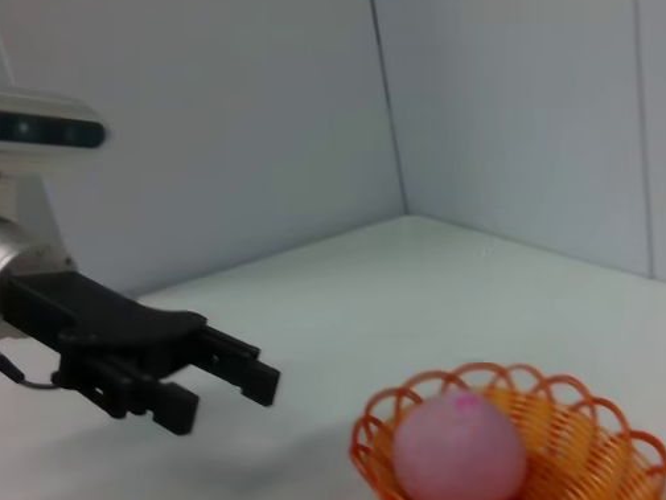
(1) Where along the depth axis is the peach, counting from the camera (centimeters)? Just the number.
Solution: 37.6
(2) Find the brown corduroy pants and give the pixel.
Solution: Not visible.
